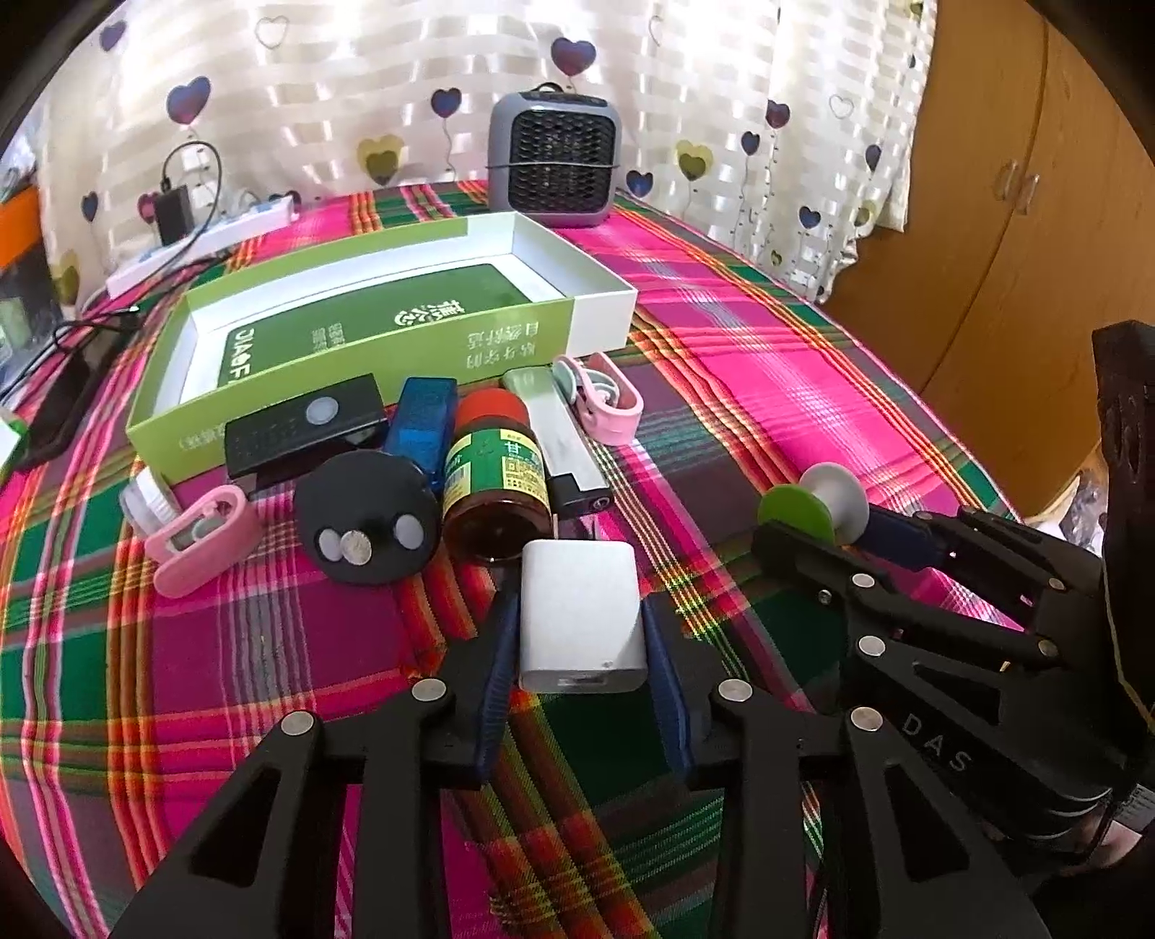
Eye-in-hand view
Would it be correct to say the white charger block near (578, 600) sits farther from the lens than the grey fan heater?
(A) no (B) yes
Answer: A
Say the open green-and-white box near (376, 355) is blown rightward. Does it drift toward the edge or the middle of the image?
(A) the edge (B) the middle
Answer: B
